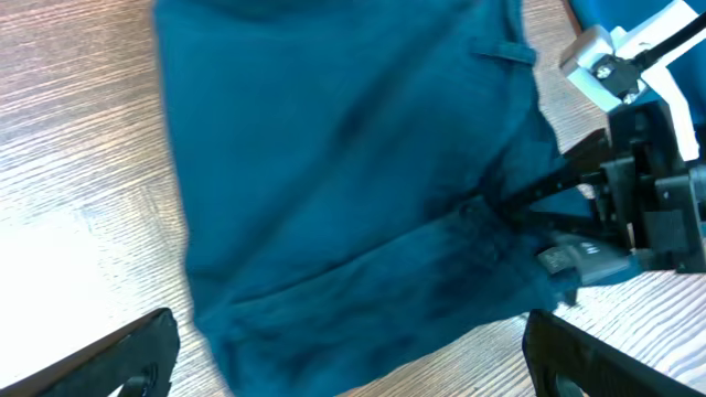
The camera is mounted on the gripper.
The distance from the gripper fingertips to the navy cloth at (351,109) is what, in centimeters? Digits only. -> 18.9
